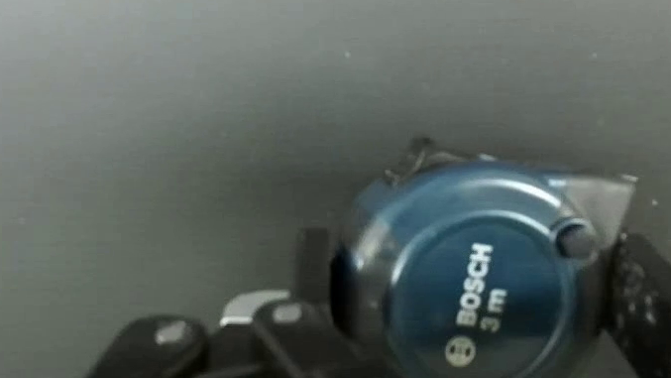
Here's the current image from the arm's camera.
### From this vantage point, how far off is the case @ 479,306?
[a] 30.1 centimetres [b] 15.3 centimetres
b

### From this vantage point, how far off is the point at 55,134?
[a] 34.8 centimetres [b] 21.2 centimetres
b

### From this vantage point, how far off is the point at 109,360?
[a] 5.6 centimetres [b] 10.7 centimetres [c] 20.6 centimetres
b

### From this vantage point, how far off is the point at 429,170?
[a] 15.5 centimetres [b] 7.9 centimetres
a

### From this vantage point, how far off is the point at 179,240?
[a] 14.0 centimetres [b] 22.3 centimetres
b

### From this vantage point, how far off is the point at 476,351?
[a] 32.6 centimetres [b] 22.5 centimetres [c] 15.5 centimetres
c

